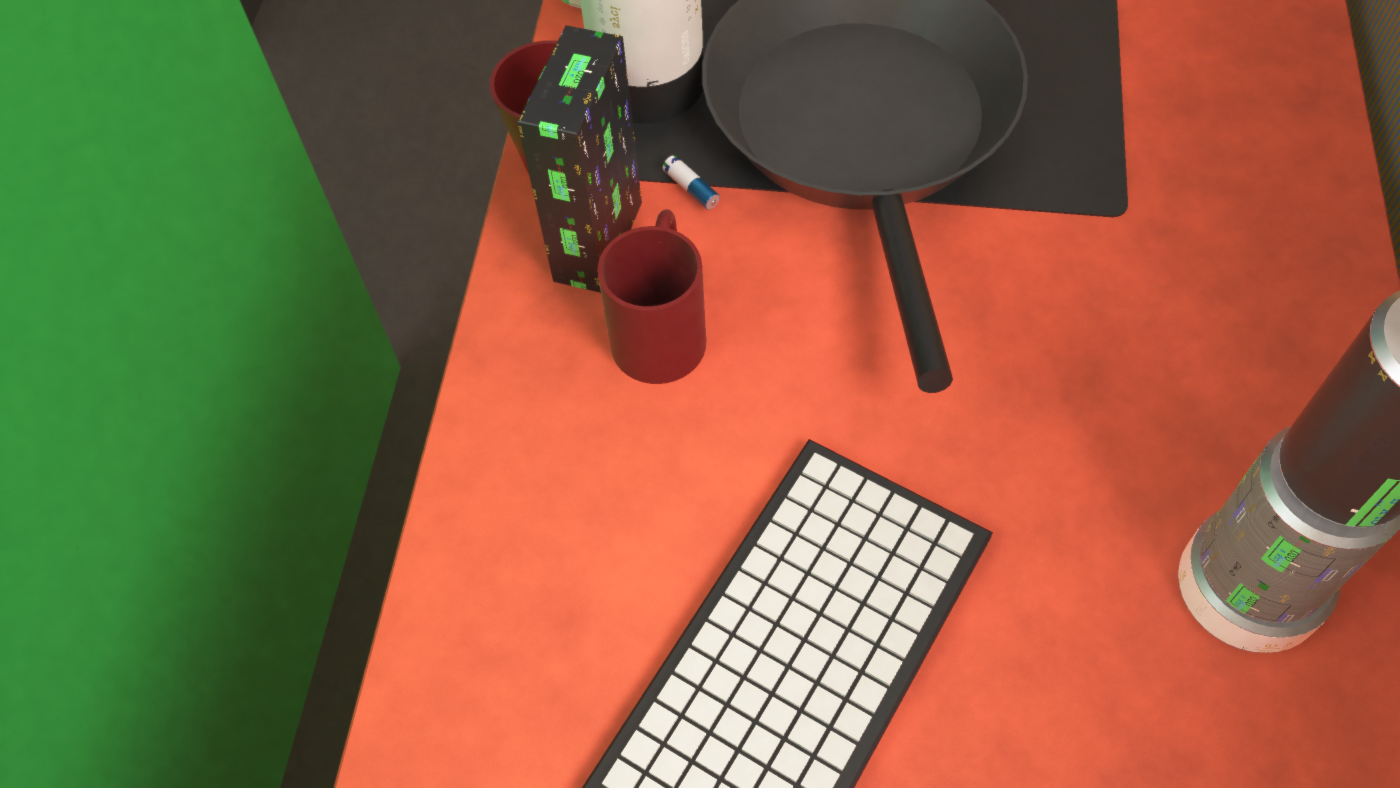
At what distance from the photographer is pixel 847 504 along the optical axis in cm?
80.2

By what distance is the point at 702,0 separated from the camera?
105.8cm

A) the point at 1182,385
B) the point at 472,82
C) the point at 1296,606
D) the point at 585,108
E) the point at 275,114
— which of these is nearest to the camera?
the point at 1296,606

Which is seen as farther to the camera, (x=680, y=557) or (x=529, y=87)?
(x=529, y=87)

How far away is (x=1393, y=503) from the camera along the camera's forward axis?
615 mm

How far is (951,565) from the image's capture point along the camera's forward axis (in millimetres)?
776

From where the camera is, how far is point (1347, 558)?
0.651 metres

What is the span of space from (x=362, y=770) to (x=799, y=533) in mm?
293

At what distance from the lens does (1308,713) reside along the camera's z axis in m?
0.740

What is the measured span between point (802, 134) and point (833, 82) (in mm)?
59

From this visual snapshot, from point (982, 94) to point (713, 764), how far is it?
553 mm

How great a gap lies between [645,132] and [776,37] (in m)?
0.136

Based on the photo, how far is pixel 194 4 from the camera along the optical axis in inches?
46.48

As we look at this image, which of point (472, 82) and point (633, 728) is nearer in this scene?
point (633, 728)

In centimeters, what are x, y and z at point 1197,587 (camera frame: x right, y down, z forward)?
(29.2, 11.3, 75.1)

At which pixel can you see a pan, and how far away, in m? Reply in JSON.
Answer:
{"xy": [869, 115], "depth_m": 0.981}

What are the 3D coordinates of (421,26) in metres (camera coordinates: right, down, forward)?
(-0.480, -0.633, 2.208)

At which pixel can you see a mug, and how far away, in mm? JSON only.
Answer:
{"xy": [654, 281], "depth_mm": 876}

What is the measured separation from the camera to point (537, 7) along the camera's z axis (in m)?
2.222
